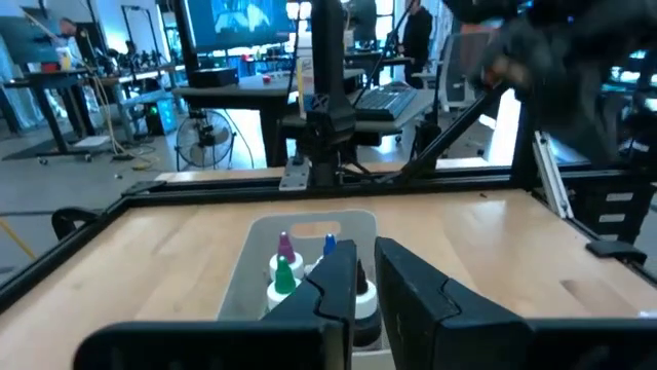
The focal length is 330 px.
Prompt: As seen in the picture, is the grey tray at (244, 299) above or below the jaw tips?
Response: Below.

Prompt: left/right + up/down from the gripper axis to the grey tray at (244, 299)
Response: Left 8.7 cm, then down 13.7 cm.

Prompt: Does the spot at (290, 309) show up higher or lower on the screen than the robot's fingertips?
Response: Lower.

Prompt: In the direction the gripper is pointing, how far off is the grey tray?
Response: Approximately 14.5 cm.

